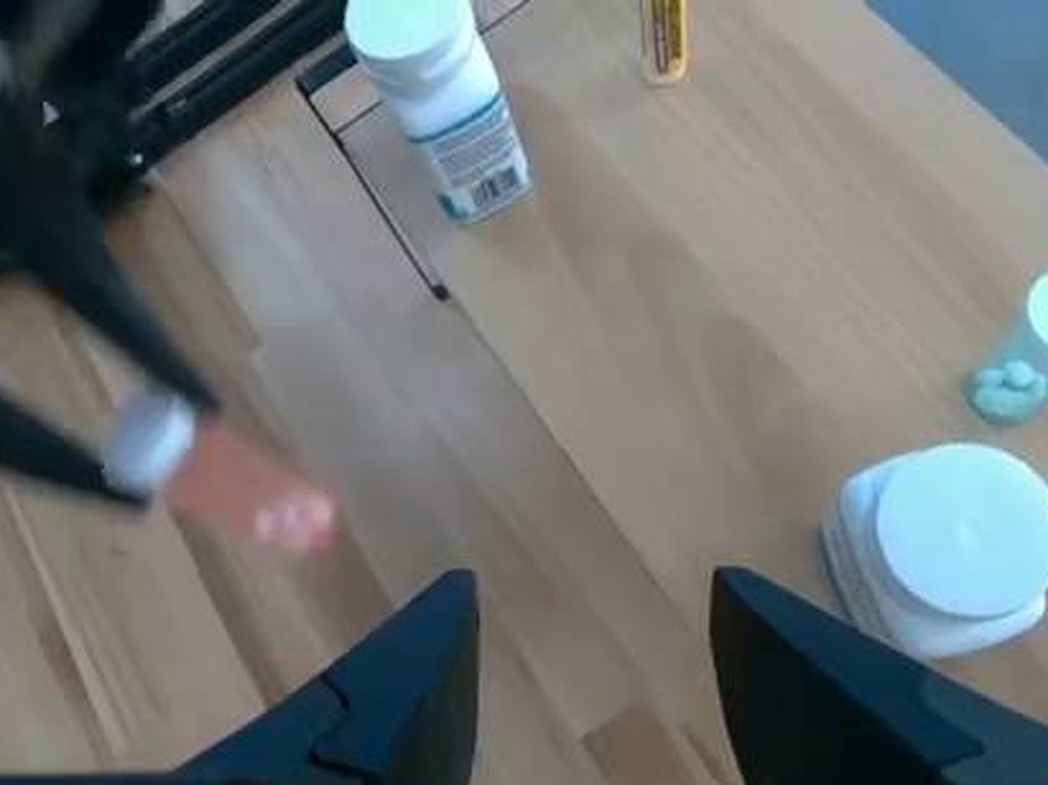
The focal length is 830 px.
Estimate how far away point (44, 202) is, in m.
0.177
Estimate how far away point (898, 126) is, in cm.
29.6
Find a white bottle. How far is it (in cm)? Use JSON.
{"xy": [442, 49], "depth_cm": 25.1}
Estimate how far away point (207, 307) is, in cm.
51.4
